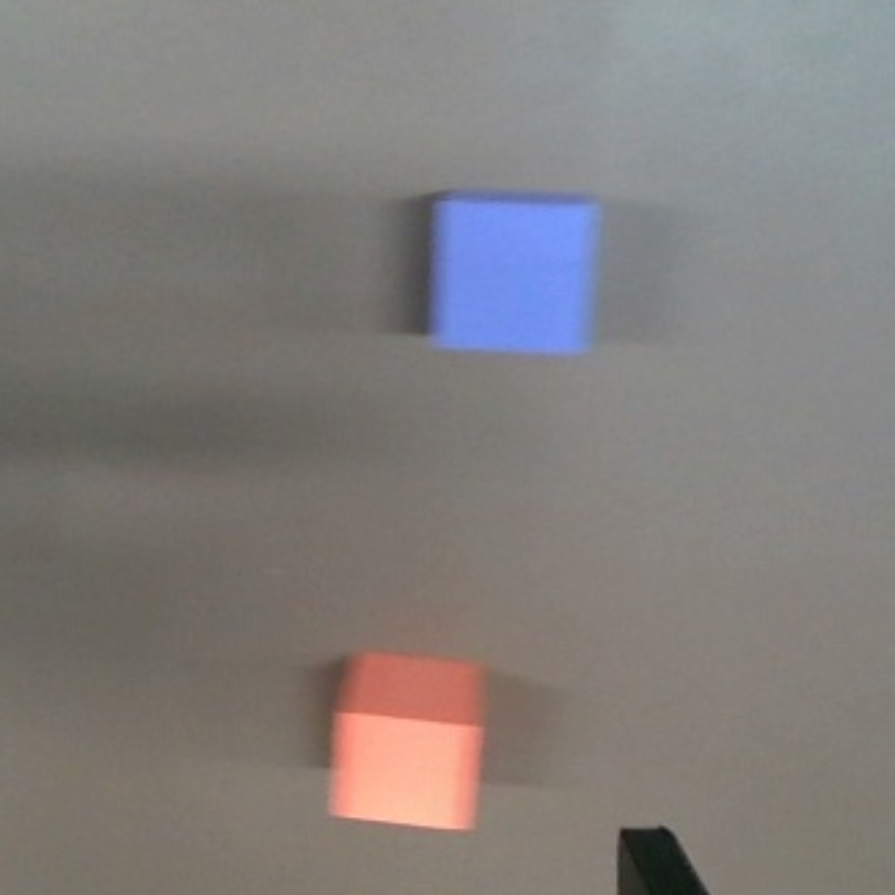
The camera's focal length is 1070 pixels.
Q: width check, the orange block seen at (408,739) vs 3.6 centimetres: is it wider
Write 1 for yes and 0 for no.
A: 1
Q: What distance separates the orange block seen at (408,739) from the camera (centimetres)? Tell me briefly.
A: The range from the camera to the orange block seen at (408,739) is 51 centimetres.
